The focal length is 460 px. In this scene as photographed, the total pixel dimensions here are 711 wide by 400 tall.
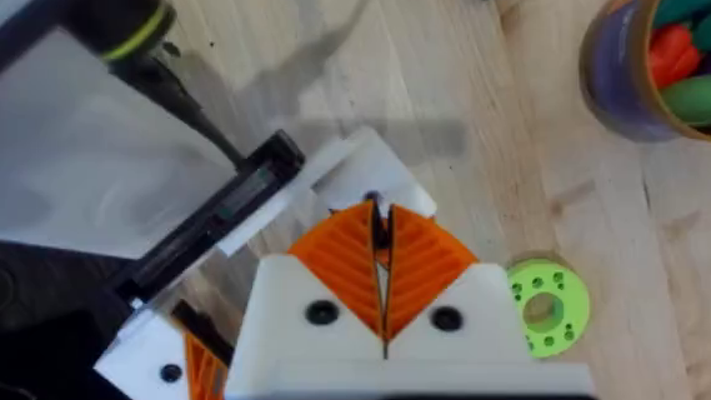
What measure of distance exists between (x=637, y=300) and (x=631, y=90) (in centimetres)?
21.6

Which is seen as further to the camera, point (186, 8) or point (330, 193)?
point (186, 8)

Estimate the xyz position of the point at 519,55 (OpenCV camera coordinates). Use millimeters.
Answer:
(139, -123, 384)

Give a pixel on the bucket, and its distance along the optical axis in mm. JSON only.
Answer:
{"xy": [667, 60], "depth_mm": 326}

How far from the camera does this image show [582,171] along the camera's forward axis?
40.2cm

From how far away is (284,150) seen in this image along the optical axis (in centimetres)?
20.4

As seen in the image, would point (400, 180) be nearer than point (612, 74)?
Yes

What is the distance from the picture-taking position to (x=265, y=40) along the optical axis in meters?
0.373

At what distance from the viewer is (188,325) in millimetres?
239

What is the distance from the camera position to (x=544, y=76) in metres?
0.387

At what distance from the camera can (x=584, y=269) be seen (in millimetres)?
416

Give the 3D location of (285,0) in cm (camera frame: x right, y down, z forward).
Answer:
(-5.6, -16.0, 36.9)

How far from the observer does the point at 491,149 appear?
395 mm

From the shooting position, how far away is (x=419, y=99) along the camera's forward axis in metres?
0.385

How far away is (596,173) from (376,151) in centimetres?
28.1

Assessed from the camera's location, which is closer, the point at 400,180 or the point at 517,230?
the point at 400,180

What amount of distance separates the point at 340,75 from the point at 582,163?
0.746 ft

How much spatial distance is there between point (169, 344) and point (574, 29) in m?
0.385
